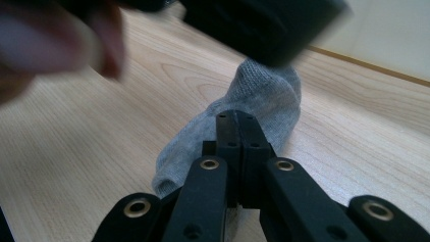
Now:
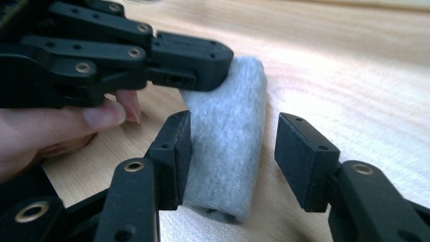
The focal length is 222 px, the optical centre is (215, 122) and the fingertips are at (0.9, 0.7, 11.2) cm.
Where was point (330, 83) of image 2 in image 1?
[305, 118]
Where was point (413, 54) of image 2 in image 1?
[374, 105]
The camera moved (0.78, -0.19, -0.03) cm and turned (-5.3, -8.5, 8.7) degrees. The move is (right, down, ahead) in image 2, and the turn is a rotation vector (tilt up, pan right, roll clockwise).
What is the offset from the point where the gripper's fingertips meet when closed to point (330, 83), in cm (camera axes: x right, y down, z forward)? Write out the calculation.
Same point in image 1: (305, 118)
Lens distortion: small
With the camera's turn undone = (305, 118) rotated by (5.3, 8.5, -8.7) degrees = (344, 79)
Disparity in x = 344 - 330 = 14 px
Pixels from centre = 344 - 215 = 129 px
Depth = (focal length × move right - pixels from centre × move ahead) / disparity = (222 × 0.78 - 129 × (-0.03)) / 14 = (173.16 - (-3.87)) / 14 = 177.03 / 14 = 12.6 cm
Right of the camera = (x - centre x) × depth / focal length = (330 - 215) × 12.6 / 222 = 6.5 cm
Down from the camera = (y - centre y) × depth / focal length = (83 - 122) × 12.6 / 222 = -2.2 cm
From the fingertips = (right, down, depth) - fingertips = (6.5, -2.2, 12.6) - (0.9, 0.7, 11.2) = (5.6, -2.9, 1.4) cm
Would closing now pinch that exact spot? no
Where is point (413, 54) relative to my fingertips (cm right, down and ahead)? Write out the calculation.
Same point in image 1: (374, 105)
Lens distortion: small, but the parallax is too slight for a reliable depth
Depth ≈ 11.8 cm
Right of the camera = (x - centre x) × depth / focal length = (413 - 215) × 11.8 / 222 = 10.5 cm
Down from the camera = (y - centre y) × depth / focal length = (54 - 122) × 11.8 / 222 = -3.6 cm
From the fingertips = (right, down, depth) - fingertips = (10.5, -3.6, 11.8) - (0.9, 0.7, 11.2) = (9.6, -4.3, 0.6) cm
Would closing now pinch that exact spot? no
